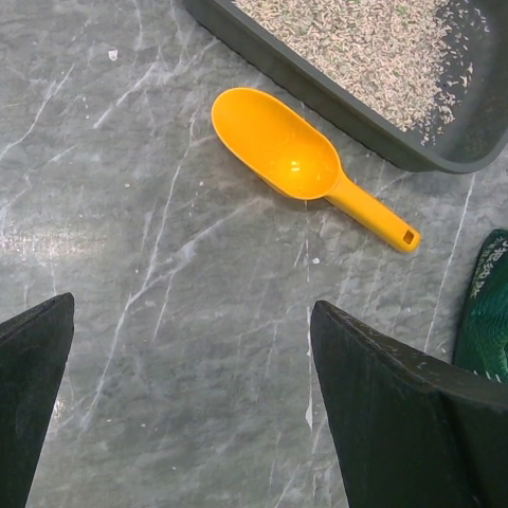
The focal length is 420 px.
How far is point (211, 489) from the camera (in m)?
0.345
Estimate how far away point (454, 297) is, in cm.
41.9
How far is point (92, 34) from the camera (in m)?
0.357
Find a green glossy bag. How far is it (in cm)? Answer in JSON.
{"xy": [502, 341], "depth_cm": 34.7}
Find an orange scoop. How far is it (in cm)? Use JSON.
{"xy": [297, 161], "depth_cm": 36.6}
